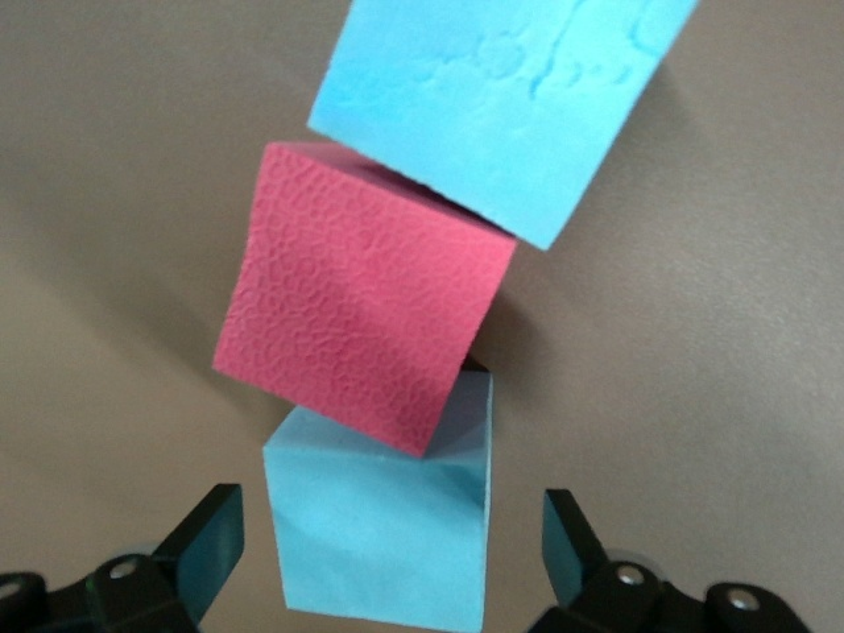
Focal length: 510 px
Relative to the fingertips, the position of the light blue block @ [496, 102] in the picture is higher.
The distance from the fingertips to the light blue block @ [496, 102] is 12.6 cm.
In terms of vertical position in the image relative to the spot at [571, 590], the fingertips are further up.
